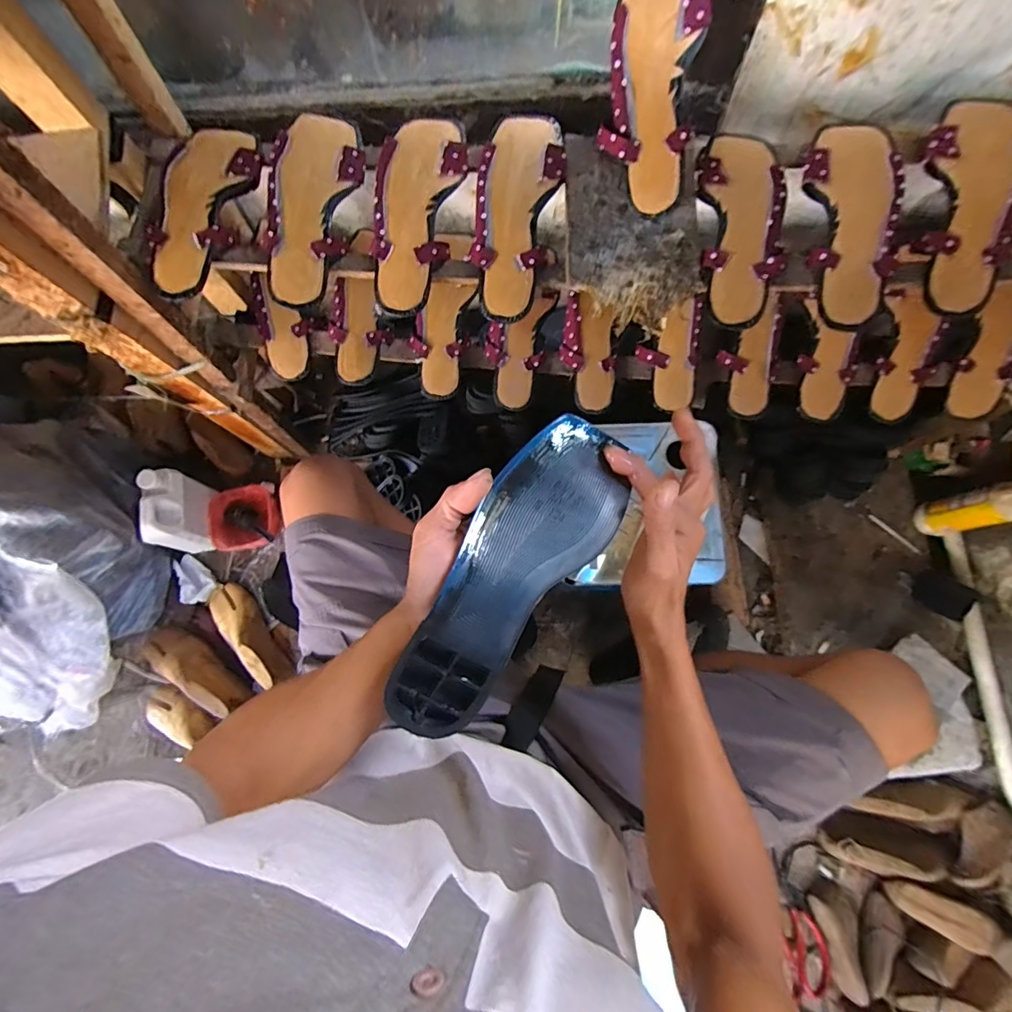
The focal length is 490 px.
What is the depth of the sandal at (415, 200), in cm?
53.8
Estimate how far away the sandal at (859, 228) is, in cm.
51.5
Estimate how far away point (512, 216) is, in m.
0.517
